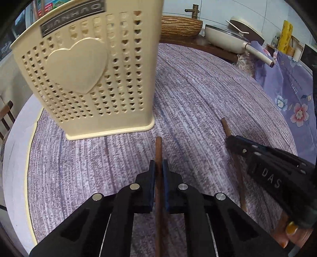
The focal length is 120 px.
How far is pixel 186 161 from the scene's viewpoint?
13.4 cm

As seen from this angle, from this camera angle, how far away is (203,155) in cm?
13.9

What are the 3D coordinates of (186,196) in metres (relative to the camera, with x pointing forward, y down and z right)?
(0.068, 0.041, 0.017)

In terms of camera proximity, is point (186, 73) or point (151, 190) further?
point (186, 73)

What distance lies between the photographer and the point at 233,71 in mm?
307

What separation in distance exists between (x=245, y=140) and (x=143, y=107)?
12.3cm

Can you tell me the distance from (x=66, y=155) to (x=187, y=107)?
19.5cm

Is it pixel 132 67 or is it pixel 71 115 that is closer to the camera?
pixel 132 67

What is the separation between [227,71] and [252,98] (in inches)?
5.01

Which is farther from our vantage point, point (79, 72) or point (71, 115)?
point (71, 115)

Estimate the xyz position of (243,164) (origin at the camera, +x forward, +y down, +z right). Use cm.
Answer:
(13.1, 4.3, 11.5)

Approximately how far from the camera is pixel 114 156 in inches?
5.25

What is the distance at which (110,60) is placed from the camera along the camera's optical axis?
0.07 metres

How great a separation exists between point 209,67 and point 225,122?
220 mm

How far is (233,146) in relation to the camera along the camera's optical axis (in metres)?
0.13

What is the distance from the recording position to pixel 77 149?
0.13 m

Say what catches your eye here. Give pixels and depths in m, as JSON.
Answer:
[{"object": "cream utensil holder", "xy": [89, 79], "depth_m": 0.081}, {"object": "dark wooden chopstick", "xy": [158, 150], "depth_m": 0.136}]

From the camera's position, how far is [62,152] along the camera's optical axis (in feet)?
0.42
